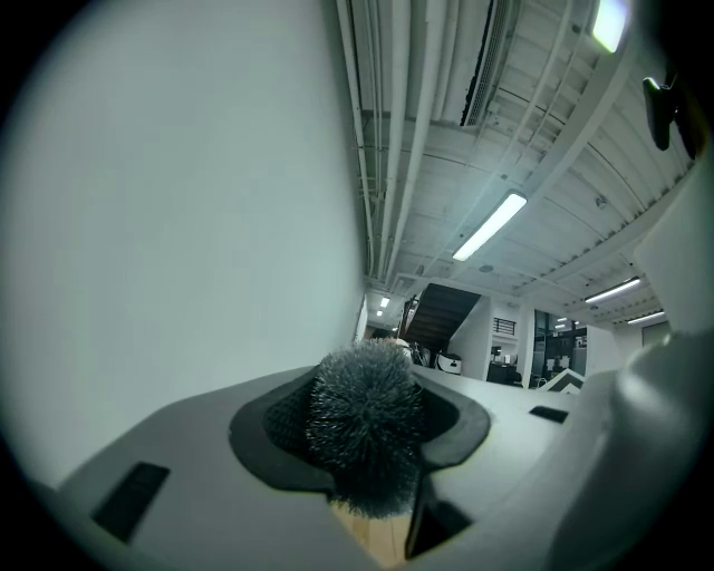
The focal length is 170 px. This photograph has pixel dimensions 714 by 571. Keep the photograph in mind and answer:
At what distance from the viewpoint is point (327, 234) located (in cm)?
107.8

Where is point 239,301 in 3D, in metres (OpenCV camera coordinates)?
(-0.364, 0.050, 0.466)

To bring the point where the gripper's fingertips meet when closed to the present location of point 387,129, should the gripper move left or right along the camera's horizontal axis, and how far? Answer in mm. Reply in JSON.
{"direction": "right", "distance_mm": 246}

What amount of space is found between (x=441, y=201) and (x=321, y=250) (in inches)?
57.52

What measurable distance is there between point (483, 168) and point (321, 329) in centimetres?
201.2

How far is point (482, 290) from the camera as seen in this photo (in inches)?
110.15

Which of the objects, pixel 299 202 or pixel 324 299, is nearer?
pixel 299 202

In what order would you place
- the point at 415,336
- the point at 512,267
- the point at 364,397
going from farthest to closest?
the point at 415,336 → the point at 512,267 → the point at 364,397

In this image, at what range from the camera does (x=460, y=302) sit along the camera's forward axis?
323.8 cm

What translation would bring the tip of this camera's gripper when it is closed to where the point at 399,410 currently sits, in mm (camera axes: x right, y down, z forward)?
(16, 13, -34)

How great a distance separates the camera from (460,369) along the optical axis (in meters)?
3.13

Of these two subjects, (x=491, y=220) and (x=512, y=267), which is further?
(x=512, y=267)

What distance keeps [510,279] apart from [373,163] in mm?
3098

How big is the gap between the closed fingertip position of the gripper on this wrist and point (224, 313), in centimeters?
49.2

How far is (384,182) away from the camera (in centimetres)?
137.2

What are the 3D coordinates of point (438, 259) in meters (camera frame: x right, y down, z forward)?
(1.406, -0.450, 2.666)

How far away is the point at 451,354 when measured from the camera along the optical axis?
341.7cm

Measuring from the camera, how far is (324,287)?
1.23 metres

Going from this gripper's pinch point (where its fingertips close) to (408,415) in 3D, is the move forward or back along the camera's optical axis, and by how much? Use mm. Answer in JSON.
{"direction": "back", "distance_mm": 35}

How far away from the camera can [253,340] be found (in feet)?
1.83

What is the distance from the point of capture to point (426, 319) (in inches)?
151.72

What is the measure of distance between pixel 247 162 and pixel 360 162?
0.98 meters

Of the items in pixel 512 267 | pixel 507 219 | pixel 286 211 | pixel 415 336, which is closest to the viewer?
pixel 286 211

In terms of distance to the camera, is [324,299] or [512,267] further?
[512,267]

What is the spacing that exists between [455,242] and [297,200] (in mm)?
2226

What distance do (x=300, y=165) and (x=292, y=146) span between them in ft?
0.30

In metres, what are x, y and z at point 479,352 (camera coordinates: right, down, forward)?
(2.450, 1.339, 2.787)
